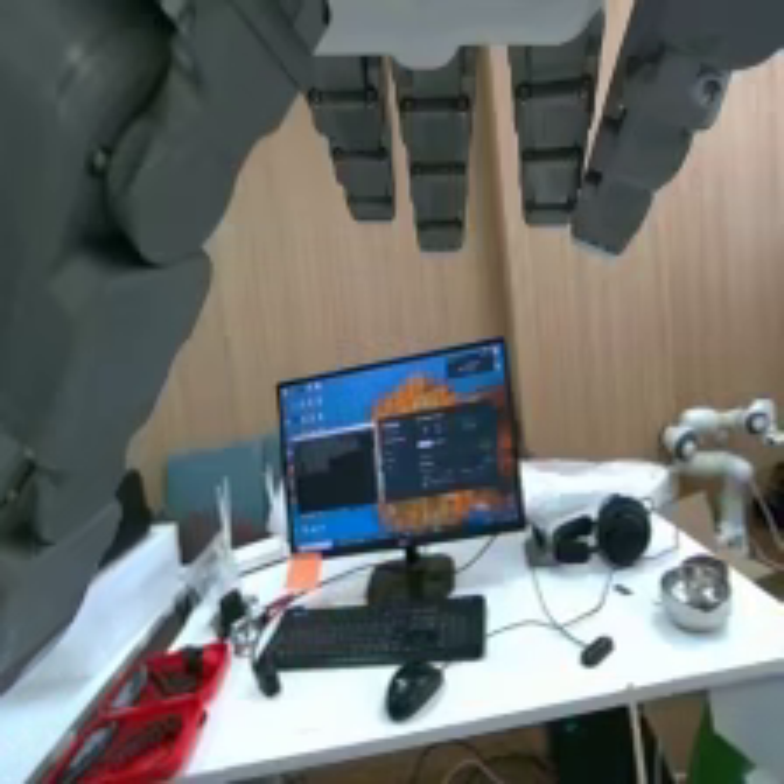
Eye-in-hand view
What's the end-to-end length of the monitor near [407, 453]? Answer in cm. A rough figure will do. 55 centimeters
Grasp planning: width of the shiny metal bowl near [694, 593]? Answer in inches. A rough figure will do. 4 inches
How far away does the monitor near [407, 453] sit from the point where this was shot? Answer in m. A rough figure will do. 1.10 meters
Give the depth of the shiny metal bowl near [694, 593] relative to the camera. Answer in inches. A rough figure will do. 32 inches
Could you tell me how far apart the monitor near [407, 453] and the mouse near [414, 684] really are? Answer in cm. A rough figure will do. 41 centimeters
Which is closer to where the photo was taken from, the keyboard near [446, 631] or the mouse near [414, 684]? The mouse
